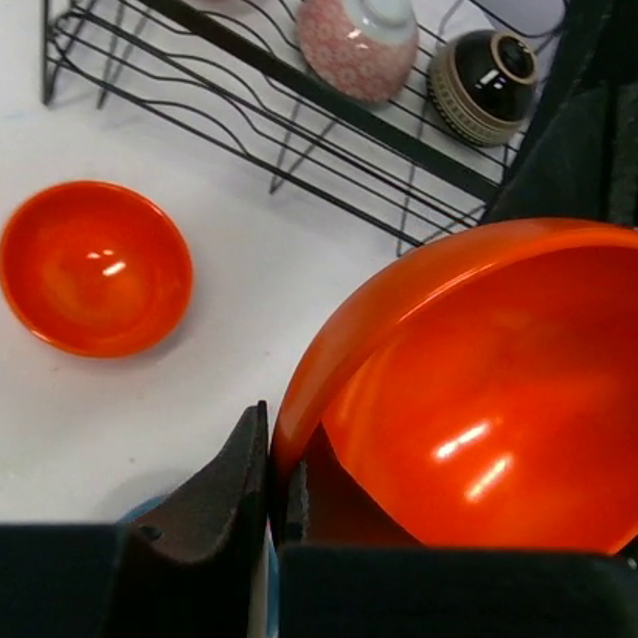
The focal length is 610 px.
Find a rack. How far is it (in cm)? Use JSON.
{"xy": [154, 41], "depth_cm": 47.2}
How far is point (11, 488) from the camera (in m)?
0.357
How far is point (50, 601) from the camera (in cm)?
3.1
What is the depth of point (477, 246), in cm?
10.8
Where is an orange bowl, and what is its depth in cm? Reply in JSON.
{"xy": [95, 273], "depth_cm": 38.6}
